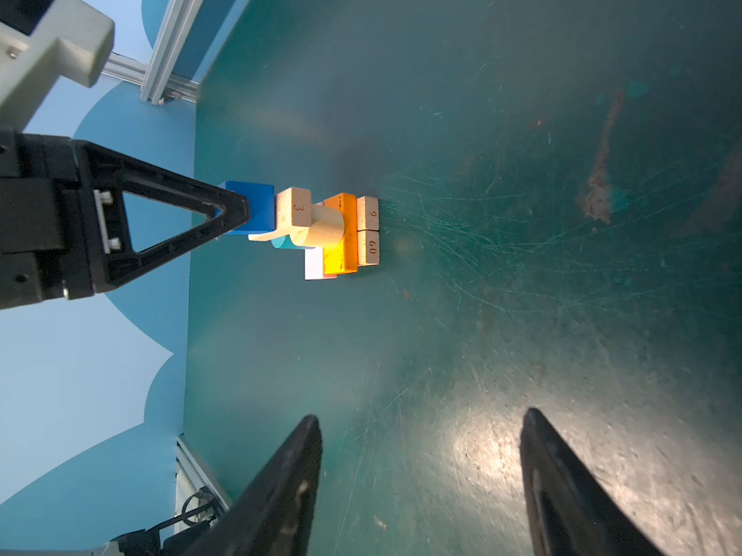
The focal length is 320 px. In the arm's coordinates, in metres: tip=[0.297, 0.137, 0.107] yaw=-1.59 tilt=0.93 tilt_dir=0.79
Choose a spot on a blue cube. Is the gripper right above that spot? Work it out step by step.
Blue cube: at (259, 207)
Spot straight below the gripper: (541, 368)
Gap right in the picture ~ -0.147 m
Gap up in the picture ~ 0.087 m
Picture right, in the arm's axes = (cos(yaw), sin(yaw)) = (cos(-1.59), sin(-1.59)) = (-0.019, -1.000)
Picture up, in the arm's axes = (-sin(yaw), cos(yaw)) = (1.000, -0.019)
Move = gap right * picture right + gap up * picture up = -0.147 * (-0.019, -1.000) + 0.087 * (1.000, -0.019) = (0.090, 0.145) m
New position = tip + move = (0.297, 0.137) + (0.090, 0.145) = (0.387, 0.282) m
Distance to move = sqrt(0.090**2 + 0.145**2) = 0.171 m
Lined up (within 0.02 m)? 0.171 >= 0.02, so no
